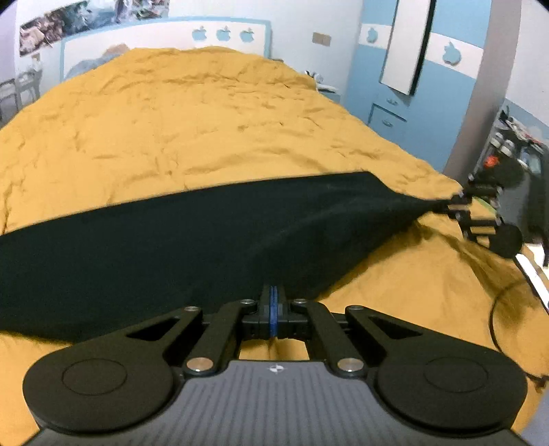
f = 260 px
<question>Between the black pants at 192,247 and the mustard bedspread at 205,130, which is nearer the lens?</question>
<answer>The black pants.</answer>
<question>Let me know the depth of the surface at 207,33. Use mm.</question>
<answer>1327 mm.</answer>
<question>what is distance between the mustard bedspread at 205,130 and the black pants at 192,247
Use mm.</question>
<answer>396 mm.</answer>
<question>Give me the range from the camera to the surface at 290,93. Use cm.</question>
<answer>99.3 cm.</answer>
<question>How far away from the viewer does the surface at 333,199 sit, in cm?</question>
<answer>36.8 cm.</answer>
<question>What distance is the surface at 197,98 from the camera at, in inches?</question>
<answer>31.7 in.</answer>
